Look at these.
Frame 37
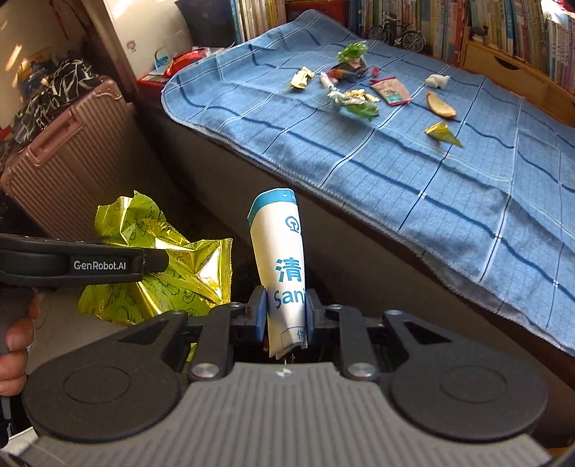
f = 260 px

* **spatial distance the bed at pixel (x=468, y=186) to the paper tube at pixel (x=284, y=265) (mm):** 277
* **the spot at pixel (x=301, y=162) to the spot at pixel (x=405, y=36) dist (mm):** 605
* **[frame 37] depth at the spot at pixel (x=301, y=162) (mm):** 339
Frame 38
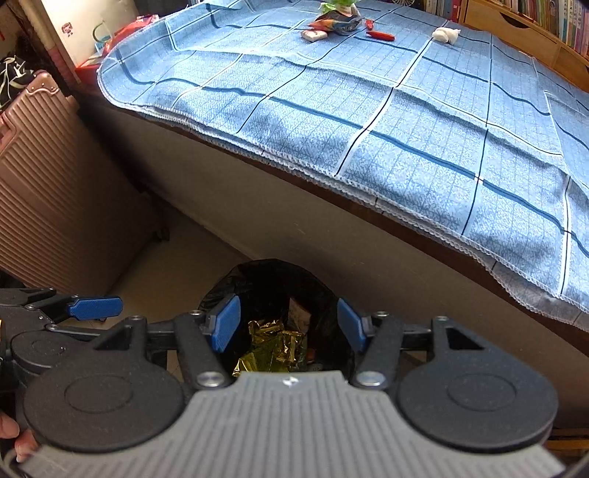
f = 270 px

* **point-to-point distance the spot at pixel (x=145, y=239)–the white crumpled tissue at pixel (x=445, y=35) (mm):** 1030
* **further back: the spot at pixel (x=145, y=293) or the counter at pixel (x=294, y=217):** spot at pixel (x=145, y=293)
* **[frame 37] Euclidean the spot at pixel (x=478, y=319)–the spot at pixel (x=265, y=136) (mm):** 384
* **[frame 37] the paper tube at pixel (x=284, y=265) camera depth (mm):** 138
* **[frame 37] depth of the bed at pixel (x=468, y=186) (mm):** 275
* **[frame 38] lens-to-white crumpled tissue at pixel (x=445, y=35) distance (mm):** 304
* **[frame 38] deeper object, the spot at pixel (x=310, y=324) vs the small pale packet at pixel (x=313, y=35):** spot at pixel (x=310, y=324)
